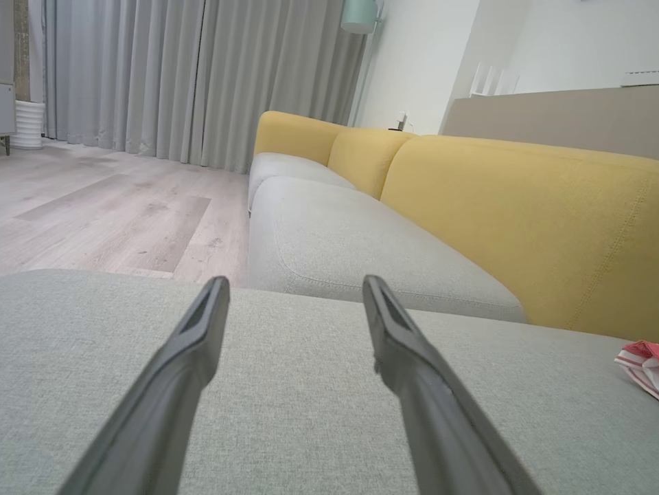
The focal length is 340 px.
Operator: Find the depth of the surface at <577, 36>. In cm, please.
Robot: I'd estimate 147.0cm.
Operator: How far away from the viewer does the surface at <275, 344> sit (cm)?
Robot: That's 31.1cm.
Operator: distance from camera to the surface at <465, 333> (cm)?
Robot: The surface at <465, 333> sits about 43.8cm away.
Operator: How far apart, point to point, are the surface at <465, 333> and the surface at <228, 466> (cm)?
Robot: My estimate is 34.2cm.
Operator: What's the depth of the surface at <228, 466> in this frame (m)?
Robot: Depth: 0.188m.
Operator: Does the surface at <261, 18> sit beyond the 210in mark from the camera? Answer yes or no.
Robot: no
